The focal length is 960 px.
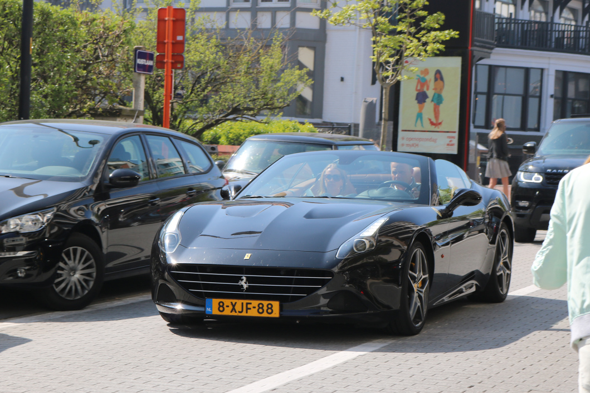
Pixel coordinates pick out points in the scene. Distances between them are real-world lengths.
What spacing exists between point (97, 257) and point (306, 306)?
2525 mm

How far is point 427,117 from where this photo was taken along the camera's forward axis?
74.8 feet

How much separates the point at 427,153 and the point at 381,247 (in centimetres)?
1623

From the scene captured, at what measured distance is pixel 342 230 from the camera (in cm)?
686

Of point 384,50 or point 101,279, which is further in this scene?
point 384,50

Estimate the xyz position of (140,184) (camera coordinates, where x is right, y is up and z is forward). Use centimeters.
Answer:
(-148, 11, 921)

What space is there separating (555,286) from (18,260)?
5.42m

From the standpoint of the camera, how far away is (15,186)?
26.7 ft

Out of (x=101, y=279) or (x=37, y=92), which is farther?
(x=37, y=92)

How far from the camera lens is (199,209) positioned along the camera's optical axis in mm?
7415

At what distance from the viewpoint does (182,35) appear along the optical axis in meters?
16.9

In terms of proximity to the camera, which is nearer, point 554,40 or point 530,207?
point 530,207

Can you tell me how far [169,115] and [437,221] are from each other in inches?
362

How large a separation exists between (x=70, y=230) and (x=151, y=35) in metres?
17.8

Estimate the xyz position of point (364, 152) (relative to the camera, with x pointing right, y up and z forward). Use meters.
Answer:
(0.60, 0.38, 8.30)

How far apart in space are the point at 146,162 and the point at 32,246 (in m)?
1.99

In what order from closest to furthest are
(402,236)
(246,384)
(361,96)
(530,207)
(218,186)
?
1. (246,384)
2. (402,236)
3. (218,186)
4. (530,207)
5. (361,96)

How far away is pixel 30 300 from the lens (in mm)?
8679

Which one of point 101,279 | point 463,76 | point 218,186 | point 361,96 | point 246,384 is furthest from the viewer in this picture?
point 361,96

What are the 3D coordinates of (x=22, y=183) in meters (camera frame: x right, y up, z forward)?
(-2.34, 0.11, 8.24)

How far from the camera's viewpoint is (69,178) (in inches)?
335

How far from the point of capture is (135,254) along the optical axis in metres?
9.04

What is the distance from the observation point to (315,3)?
38.0 metres
